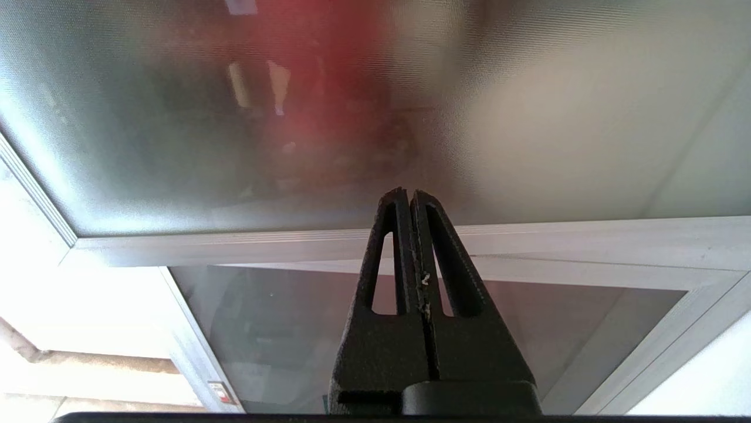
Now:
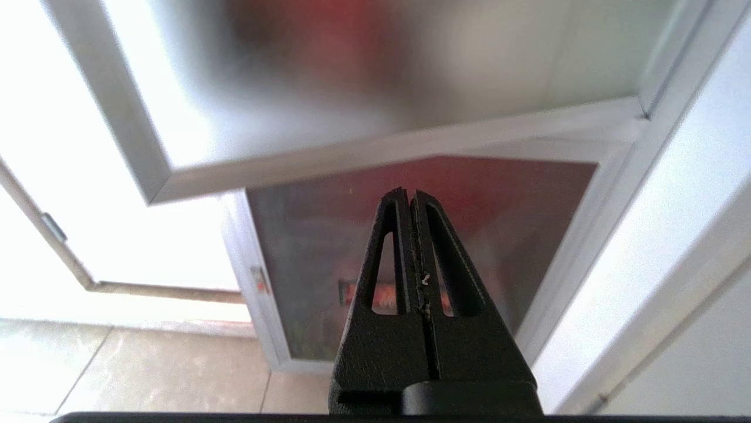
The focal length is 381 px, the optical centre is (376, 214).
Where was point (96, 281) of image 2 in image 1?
[42, 349]
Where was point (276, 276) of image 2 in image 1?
[242, 388]
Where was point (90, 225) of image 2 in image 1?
[24, 297]
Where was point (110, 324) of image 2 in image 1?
[62, 395]
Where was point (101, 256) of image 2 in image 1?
[43, 327]
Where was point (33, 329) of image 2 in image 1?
out of view
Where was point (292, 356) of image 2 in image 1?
out of view
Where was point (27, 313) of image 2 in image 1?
out of view
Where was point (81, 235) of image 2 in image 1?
[15, 307]
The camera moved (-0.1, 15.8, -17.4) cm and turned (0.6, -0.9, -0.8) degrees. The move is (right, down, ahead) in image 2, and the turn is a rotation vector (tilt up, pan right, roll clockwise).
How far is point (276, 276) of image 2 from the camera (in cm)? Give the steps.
Same point in image 1: (242, 388)
Lens distortion: small
Without the rotation = (242, 388) rotated by (-0.6, 0.9, 0.8) degrees = (246, 390)
Disparity in y = 390 − 276 = 114 px
Pixels from centre = 390 − 214 = 176 px
Depth = (focal length × move down − pixels from centre × move ahead) ÷ disparity = (381 × 15.8 − 176 × (-17.4)) ÷ 114 = (6019.8 − (-3062.4)) ÷ 114 = 9082.2 ÷ 114 = 79.7 cm
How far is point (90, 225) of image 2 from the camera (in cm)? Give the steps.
Same point in image 1: (24, 297)
Lens distortion: small
Without the rotation = (24, 297) rotated by (-0.6, 0.9, 0.8) degrees = (33, 295)
Disparity in y = 295 − 225 = 70 px
Pixels from centre = 295 − 214 = 81 px
Depth = (focal length × move down − pixels from centre × move ahead) ÷ disparity = (381 × 15.8 − 81 × (-17.4)) ÷ 70 = (6019.8 − (-1409.4)) ÷ 70 = 7429.2 ÷ 70 = 106.1 cm
